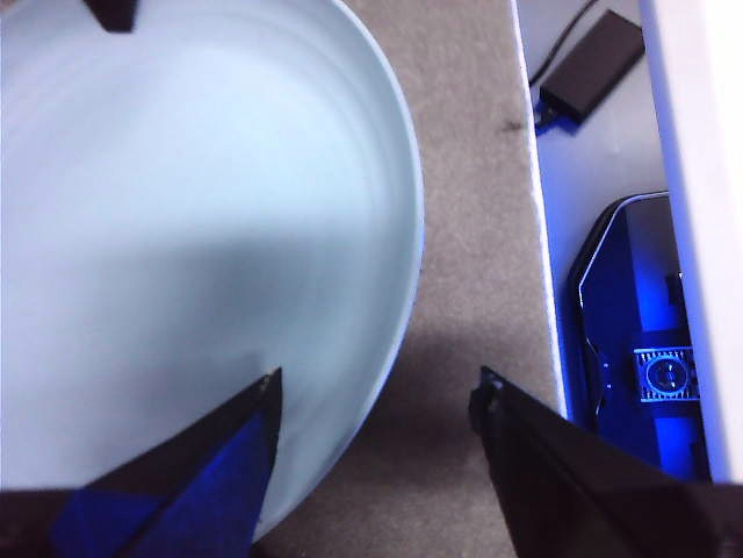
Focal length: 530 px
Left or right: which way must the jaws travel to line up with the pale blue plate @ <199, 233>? left
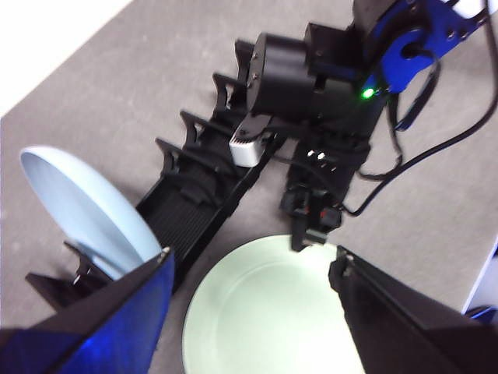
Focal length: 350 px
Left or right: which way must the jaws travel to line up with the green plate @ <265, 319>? right
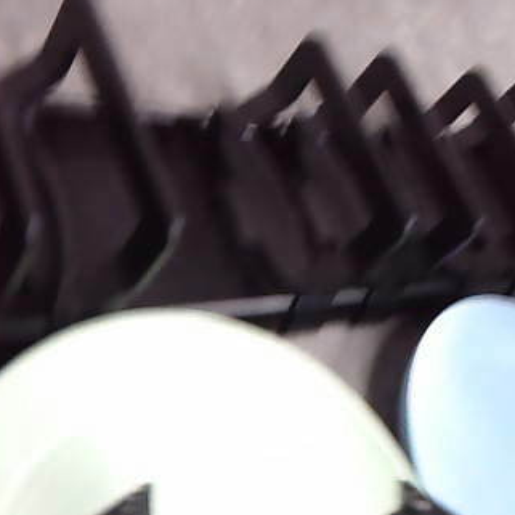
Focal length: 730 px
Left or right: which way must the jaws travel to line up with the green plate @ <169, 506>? left
